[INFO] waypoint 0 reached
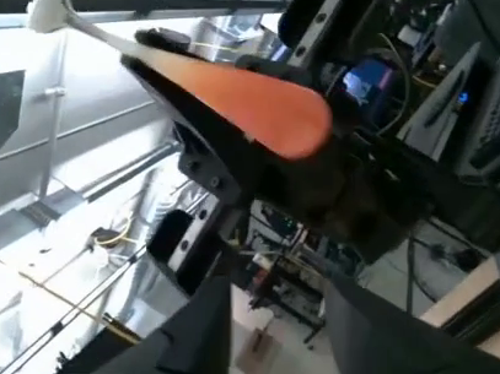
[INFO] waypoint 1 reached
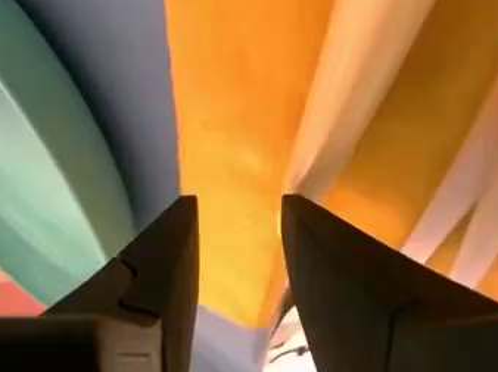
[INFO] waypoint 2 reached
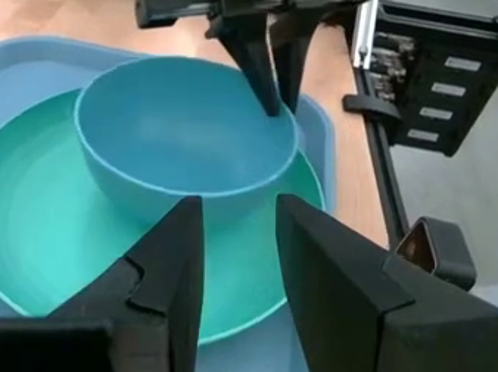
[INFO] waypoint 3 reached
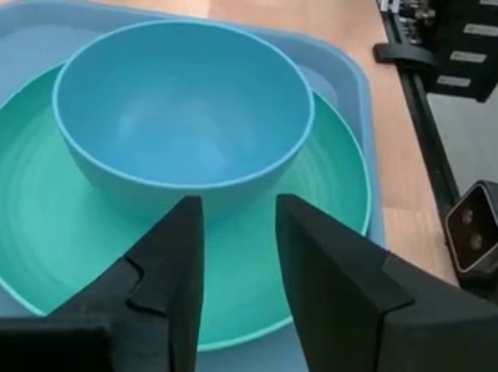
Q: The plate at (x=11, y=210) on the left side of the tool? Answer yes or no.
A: yes
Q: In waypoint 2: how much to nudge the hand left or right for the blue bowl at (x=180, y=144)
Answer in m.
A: 0.020 m left
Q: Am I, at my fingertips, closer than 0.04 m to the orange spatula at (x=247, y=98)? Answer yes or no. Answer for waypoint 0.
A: no
